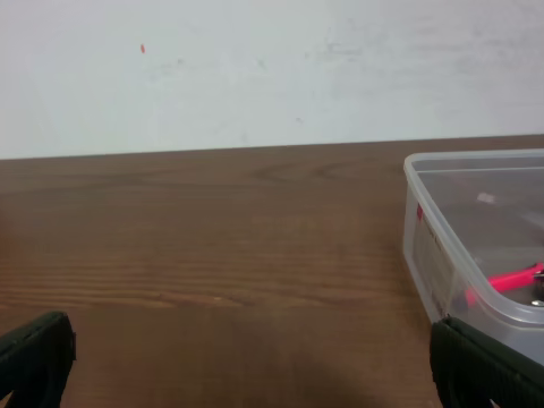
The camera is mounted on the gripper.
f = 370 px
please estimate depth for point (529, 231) It's roughly 36.4 centimeters from the lens.
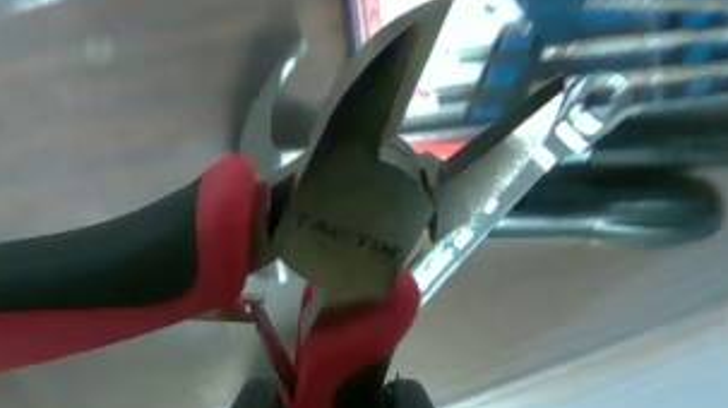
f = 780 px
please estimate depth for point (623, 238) It's roughly 23.2 centimeters from the lens.
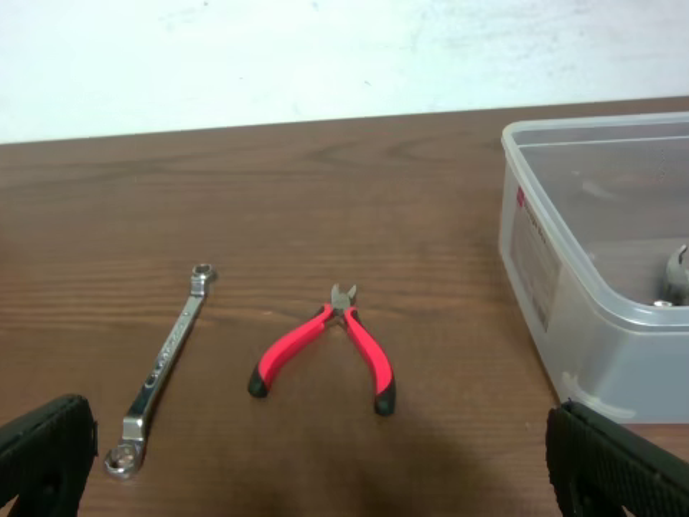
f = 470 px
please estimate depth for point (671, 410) It's roughly 25.0 centimeters from the lens.
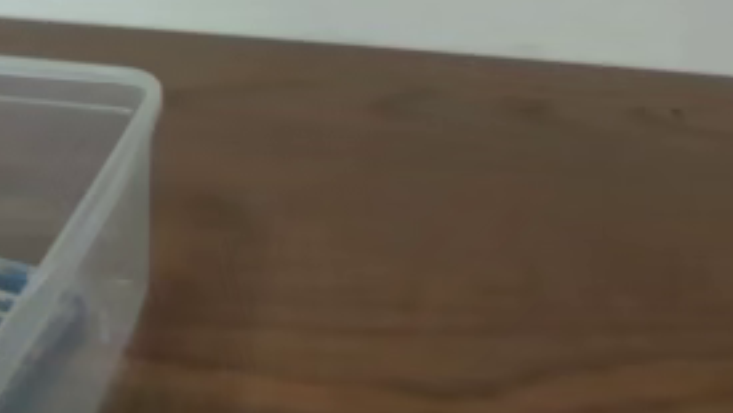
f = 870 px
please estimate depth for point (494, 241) It's roughly 42.2 centimeters from the lens.
